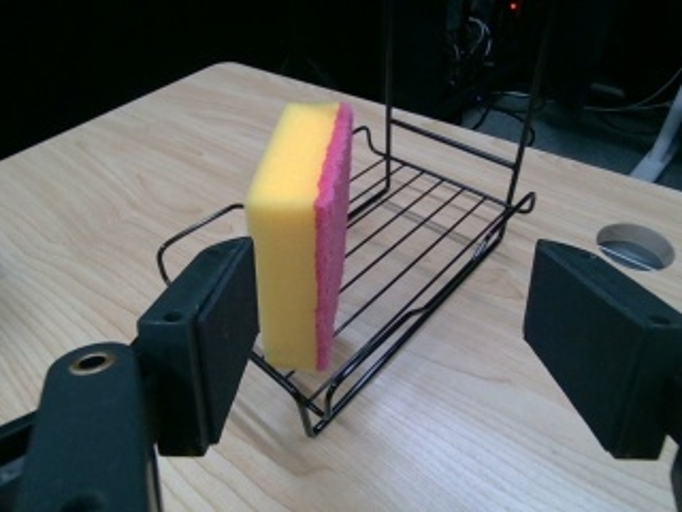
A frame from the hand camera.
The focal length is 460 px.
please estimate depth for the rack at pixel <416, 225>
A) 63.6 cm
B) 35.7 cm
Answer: B) 35.7 cm
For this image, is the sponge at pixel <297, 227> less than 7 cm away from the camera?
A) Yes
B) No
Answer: B) No
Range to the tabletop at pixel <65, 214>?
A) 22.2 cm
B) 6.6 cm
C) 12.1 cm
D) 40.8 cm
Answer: D) 40.8 cm
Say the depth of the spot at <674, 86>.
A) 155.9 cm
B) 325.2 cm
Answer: A) 155.9 cm
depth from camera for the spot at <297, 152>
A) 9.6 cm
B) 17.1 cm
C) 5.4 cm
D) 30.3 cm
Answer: B) 17.1 cm
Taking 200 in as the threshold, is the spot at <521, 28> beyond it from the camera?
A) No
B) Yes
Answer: A) No
